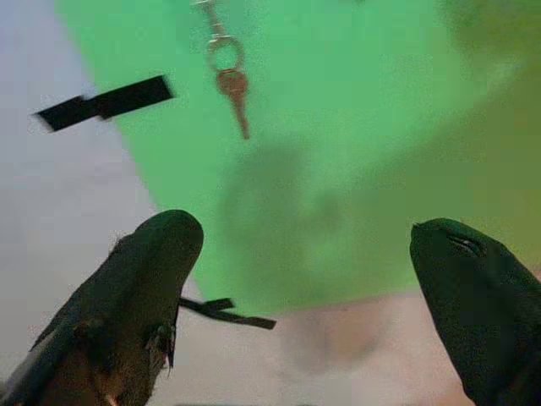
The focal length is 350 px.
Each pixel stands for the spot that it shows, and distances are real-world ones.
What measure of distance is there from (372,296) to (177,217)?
29.9 cm

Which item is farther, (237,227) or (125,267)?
(237,227)

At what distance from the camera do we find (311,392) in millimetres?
459

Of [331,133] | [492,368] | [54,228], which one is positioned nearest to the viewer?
[492,368]

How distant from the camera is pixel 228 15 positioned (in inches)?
8.16

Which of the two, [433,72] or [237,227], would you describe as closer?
[433,72]

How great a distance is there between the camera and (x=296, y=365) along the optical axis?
1.383 ft

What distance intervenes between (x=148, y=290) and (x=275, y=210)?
0.220 metres

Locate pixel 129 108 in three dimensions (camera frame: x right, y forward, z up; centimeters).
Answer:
(-9.9, 23.6, 6.5)

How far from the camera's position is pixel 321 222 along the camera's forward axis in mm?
295

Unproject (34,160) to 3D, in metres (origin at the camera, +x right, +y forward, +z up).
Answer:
(-0.180, 0.257, 0.032)

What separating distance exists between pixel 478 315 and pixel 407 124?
0.663 feet

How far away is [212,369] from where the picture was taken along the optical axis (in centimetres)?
42.2

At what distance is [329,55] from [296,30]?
2.6 cm

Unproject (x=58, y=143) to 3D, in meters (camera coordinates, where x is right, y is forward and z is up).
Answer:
(-0.157, 0.250, 0.044)

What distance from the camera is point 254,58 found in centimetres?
22.2

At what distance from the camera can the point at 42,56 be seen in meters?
0.216

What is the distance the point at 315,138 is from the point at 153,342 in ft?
0.672

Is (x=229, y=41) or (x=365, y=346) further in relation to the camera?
(x=365, y=346)

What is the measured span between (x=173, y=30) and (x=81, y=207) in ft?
0.538

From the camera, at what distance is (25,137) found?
0.809ft

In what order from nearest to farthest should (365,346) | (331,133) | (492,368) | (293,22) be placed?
(492,368), (293,22), (331,133), (365,346)

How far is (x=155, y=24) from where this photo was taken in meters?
0.207
